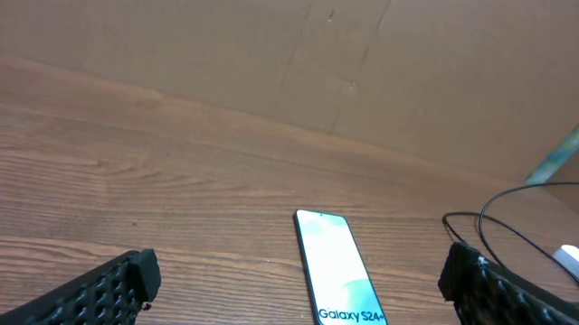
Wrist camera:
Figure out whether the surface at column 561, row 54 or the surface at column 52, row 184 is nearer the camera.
The surface at column 52, row 184, I think.
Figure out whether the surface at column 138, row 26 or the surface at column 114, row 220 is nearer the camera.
The surface at column 114, row 220, I think.
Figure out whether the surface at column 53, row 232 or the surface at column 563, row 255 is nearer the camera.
The surface at column 53, row 232, I think.
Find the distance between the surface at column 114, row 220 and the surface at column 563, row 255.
I get 70.9 centimetres.
